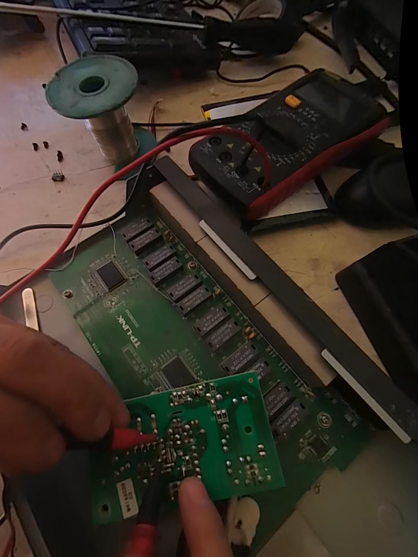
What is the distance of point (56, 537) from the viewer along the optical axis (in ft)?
0.40

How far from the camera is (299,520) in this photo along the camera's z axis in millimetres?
147

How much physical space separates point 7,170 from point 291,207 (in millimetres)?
267

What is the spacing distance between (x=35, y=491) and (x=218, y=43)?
40.4 centimetres

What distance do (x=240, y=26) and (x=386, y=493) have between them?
0.42 meters

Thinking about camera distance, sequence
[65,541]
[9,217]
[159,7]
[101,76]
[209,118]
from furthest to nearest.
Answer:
[159,7] > [209,118] > [9,217] > [101,76] > [65,541]

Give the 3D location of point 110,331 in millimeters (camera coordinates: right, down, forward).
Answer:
(-68, 37, 180)

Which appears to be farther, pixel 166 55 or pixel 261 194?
pixel 166 55

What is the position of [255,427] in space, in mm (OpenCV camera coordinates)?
(23, 74, 129)

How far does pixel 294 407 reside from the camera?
0.16 metres

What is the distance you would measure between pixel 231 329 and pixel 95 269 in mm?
113

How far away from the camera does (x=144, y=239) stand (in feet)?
0.66

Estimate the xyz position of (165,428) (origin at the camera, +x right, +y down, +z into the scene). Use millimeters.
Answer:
(-22, 77, 134)

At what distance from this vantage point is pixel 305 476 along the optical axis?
149mm

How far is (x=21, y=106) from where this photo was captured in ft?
0.93

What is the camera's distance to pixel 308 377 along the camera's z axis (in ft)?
0.55

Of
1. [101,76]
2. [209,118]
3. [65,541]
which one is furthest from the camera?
[209,118]

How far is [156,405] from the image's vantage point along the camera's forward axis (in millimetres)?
137

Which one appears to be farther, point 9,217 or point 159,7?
point 159,7

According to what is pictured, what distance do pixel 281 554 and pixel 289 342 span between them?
11.2 cm

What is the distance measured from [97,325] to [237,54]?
13.83 inches

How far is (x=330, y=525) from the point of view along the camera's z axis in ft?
0.48

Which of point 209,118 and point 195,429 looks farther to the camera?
point 209,118
